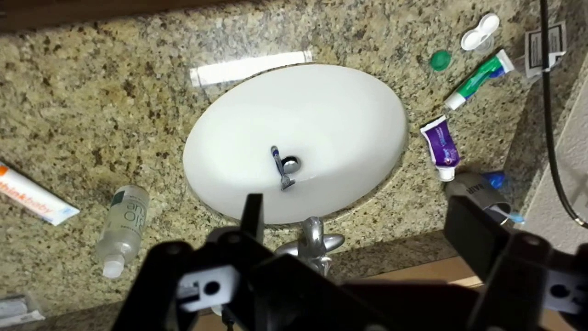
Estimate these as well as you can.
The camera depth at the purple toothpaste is 630 mm.
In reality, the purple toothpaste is 48 mm wide.
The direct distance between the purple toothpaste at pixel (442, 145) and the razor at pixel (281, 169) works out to 306 mm.
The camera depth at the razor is 653 mm.
